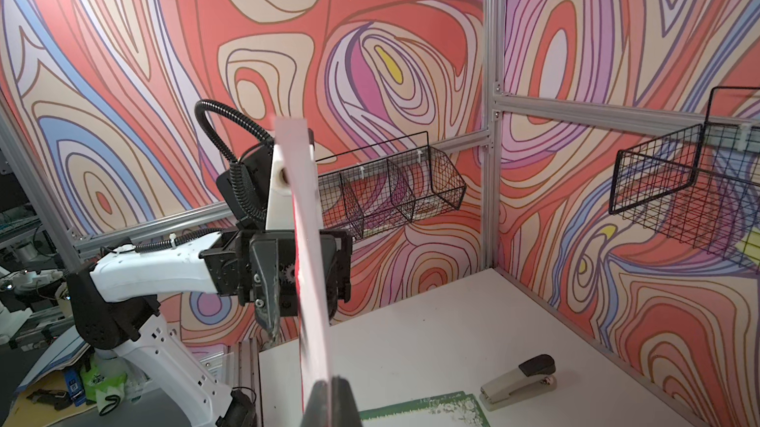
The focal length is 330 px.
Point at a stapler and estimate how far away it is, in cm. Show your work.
Pixel: (529, 381)
Edge pixels: (480, 395), (555, 369)
Size in the image = √((555 − 480)² + (395 − 369)²) = 79 px
Actual size ≈ 15.3 cm
Depth = focal length × actual size / size in the image = 330 × 15.3 / 79 = 63.9 cm
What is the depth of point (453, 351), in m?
0.757
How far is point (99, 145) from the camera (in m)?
0.659
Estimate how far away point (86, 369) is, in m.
0.849
